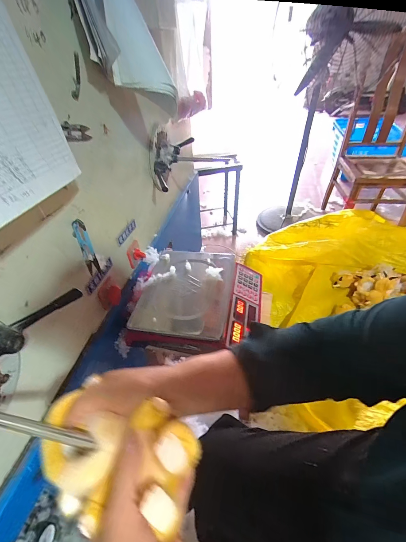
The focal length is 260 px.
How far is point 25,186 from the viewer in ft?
0.997

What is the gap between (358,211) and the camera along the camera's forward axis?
1.483 meters

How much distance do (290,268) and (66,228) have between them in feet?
4.157

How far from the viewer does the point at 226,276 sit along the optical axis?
716mm

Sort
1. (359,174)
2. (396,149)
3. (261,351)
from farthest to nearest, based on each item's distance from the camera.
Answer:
1. (396,149)
2. (359,174)
3. (261,351)

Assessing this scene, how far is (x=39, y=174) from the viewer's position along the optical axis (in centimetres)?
32.5

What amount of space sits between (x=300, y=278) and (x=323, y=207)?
0.870 meters

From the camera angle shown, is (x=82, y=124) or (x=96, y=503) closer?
(x=96, y=503)

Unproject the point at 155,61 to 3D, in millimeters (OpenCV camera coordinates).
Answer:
(-85, -377, 465)

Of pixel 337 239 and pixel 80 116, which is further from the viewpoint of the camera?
pixel 337 239

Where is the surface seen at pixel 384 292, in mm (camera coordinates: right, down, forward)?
(846, 98, 1203)

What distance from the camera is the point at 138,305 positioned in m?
0.626

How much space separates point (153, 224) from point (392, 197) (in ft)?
5.724

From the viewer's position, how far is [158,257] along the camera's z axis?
76.1 cm

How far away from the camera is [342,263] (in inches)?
55.50

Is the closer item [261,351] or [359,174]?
[261,351]

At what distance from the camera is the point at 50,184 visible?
338 mm

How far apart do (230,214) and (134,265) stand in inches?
51.55

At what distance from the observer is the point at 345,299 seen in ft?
4.199

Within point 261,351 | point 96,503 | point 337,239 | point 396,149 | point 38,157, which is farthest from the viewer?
point 396,149

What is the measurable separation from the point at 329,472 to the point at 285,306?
2.862 ft

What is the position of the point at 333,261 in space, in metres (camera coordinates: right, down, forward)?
(0.701, -0.051, 1.389)

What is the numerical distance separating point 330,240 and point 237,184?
0.619 metres
